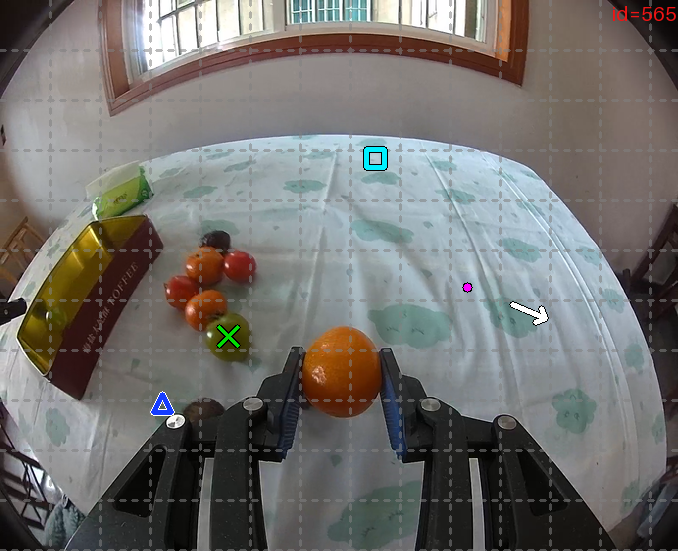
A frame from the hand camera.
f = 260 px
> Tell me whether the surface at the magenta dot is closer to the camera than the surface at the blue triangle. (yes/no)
no
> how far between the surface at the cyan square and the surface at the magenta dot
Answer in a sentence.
It comes to 12.5 inches.
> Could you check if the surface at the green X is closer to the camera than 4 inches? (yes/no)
no
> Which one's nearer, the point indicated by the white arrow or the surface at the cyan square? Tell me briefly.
the point indicated by the white arrow
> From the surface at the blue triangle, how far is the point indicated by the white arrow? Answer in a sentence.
I get 14.4 inches.
